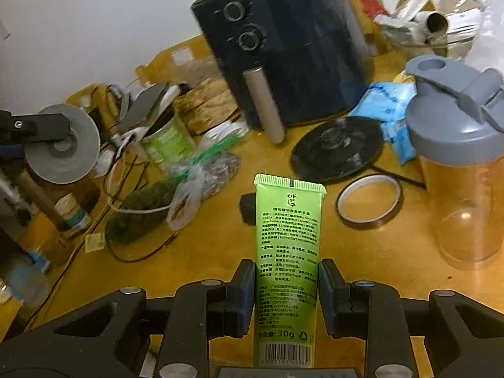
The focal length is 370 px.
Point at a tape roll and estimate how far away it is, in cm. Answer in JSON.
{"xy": [363, 224], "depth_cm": 41.2}
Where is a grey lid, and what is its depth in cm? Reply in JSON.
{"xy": [463, 118], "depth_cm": 22.3}
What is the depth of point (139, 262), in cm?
51.5
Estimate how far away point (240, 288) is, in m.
0.104
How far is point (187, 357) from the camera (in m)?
0.062
